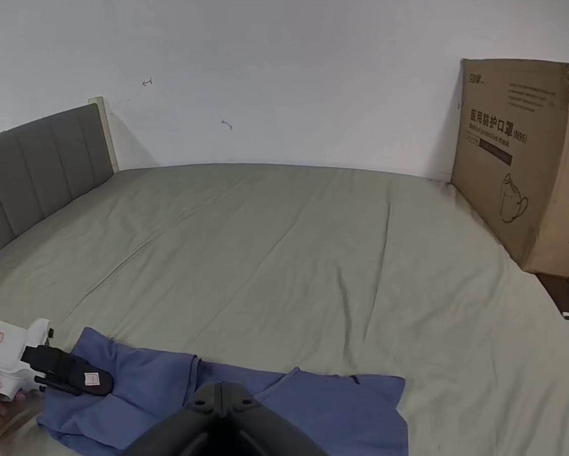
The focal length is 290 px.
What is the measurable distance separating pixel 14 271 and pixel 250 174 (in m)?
0.813

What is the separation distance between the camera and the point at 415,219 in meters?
0.740

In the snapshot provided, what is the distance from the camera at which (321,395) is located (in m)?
0.294

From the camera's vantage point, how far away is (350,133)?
1.074 metres

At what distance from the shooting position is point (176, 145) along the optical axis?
116.8 centimetres

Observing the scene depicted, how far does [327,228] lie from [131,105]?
3.384 ft

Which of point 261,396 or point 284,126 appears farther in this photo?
point 284,126

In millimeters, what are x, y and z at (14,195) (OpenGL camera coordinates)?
(-857, 143, -645)

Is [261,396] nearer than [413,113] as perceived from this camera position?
Yes

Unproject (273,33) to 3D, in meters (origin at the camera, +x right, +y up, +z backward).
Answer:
(-0.001, 0.716, -0.923)

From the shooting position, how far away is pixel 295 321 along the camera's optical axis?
16.22 inches

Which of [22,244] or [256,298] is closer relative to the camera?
[256,298]

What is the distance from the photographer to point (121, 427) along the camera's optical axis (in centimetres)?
22.5

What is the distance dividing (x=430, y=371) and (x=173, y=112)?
121.5 centimetres

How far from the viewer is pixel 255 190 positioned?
882 mm

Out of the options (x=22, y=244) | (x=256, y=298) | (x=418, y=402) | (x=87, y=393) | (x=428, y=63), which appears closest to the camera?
(x=87, y=393)

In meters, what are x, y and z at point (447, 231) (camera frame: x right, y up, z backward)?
(0.430, 0.004, -0.691)

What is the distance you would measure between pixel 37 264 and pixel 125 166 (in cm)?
83.7

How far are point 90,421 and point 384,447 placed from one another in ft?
1.084

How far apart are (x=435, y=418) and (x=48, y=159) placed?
125.9cm

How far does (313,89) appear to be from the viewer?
101.2cm

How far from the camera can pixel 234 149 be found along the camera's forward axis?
115.7cm

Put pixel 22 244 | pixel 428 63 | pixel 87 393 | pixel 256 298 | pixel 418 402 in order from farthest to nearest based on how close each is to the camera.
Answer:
1. pixel 428 63
2. pixel 22 244
3. pixel 256 298
4. pixel 418 402
5. pixel 87 393
